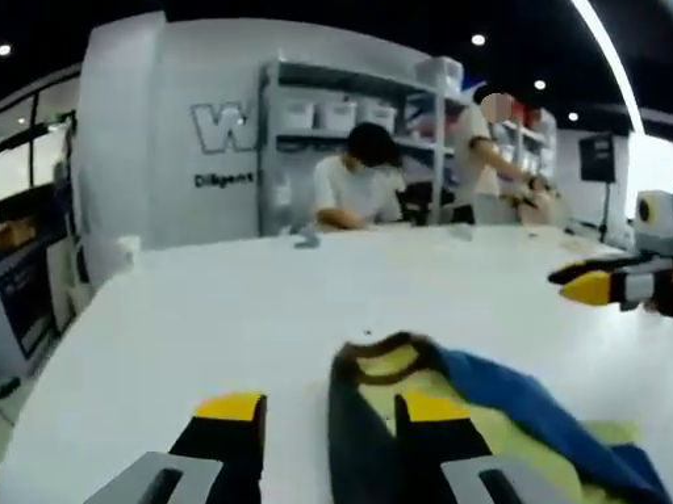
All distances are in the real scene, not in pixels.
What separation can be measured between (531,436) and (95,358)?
521 millimetres

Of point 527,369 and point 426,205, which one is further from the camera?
point 426,205

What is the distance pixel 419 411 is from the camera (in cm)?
8.4

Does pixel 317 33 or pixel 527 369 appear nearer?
pixel 527 369

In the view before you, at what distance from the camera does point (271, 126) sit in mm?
1763

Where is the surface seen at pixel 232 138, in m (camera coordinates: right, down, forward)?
(-0.906, -1.016, 2.206)

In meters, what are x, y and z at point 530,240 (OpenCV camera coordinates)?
(0.887, -0.069, 1.059)

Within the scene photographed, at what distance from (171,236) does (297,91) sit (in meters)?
1.753

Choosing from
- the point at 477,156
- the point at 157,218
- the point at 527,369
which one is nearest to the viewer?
the point at 527,369

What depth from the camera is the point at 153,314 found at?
1.264ft

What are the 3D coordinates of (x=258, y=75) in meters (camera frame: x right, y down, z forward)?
(-0.697, -1.639, 2.131)

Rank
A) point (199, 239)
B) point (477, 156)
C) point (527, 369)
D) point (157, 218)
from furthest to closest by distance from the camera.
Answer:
1. point (199, 239)
2. point (157, 218)
3. point (477, 156)
4. point (527, 369)

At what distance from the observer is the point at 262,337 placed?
1.162ft

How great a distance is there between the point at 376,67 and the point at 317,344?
311.6cm

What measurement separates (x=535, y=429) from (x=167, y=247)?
103.26 inches

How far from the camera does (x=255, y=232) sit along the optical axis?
2.514 metres

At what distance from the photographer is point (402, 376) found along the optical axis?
0.278 m

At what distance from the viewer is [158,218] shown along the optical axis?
6.755 ft

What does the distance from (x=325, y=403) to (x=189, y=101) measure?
2571 mm

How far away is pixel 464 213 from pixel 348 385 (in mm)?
1413

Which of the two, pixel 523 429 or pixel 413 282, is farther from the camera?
pixel 413 282

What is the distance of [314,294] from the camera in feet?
1.611

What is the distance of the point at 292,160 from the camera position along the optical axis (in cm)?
248.0
